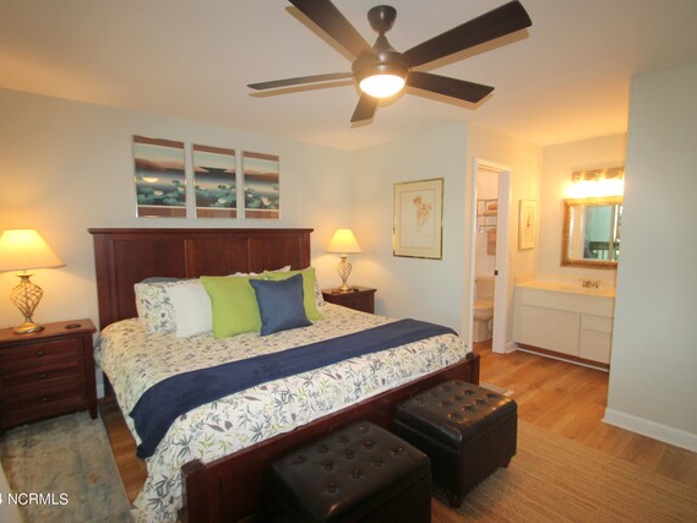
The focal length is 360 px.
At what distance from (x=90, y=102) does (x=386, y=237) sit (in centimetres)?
304

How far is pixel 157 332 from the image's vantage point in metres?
2.59

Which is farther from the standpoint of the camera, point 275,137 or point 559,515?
point 275,137

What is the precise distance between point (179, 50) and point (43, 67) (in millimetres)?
992

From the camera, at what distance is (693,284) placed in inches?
90.9

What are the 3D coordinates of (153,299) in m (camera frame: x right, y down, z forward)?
(-1.42, 0.28, 2.63)

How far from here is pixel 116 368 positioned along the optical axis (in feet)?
7.30

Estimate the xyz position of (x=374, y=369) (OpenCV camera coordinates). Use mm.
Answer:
(149, 623, 2069)

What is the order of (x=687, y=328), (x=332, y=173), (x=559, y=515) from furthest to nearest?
(x=332, y=173) → (x=687, y=328) → (x=559, y=515)

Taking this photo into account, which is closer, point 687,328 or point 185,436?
point 185,436

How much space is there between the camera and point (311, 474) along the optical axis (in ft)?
4.86

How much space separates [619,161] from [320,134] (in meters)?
3.19

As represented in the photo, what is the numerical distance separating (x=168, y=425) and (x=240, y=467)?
0.36 meters

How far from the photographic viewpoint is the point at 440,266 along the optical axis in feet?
12.1

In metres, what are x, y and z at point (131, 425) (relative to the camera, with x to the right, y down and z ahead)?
(-1.11, 0.84, 1.85)

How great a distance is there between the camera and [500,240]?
161 inches

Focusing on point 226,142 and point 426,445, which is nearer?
point 426,445

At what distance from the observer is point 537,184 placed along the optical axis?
436 centimetres

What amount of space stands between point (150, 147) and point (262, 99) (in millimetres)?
1150

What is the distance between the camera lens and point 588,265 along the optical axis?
4.07 meters

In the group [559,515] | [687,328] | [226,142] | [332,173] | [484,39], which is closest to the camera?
[484,39]

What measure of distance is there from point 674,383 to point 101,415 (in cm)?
412

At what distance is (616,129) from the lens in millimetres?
3611
